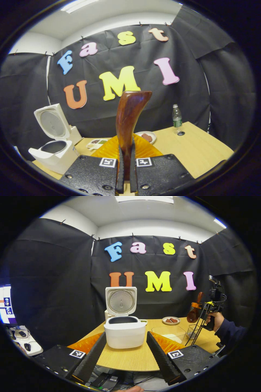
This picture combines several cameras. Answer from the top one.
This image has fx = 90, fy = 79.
Operator: please estimate depth for the spot at column 76, row 116
Robot: Approximately 737 mm.
Operator: Estimate the distance between the camera and the spot at column 80, row 159.
Robot: Roughly 53 mm from the viewpoint.
Operator: Between the reddish-brown wooden spoon near column 128, row 120 and the spot at column 76, row 116, what's the distance?
Robot: Looks like 870 mm.
Operator: Which one is closer up, the spot at column 80, row 77 or the reddish-brown wooden spoon near column 128, row 120?
Robot: The reddish-brown wooden spoon near column 128, row 120, by the look of it.
Operator: What depth does the camera see the spot at column 153, row 118 at?
Robot: Close to 737 mm.
